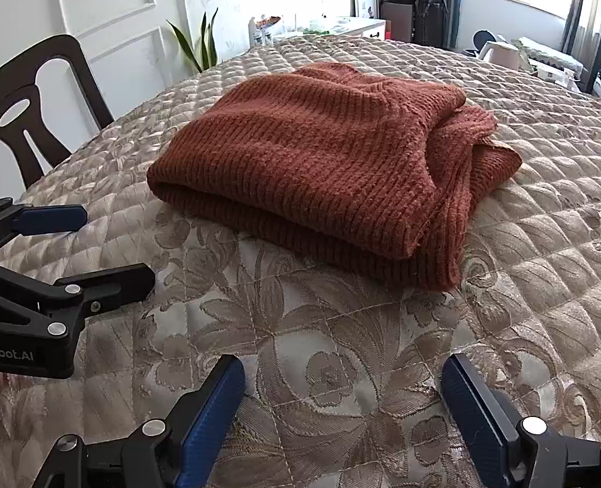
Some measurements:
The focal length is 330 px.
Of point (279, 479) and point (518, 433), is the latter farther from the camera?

no

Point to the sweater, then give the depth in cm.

(327, 164), 13.4 cm

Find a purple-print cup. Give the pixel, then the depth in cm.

not in the image

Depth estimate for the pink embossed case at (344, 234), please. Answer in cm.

can't see any pink embossed case

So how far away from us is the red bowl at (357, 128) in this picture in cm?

not in view

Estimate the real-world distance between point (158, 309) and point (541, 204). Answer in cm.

21.9 cm

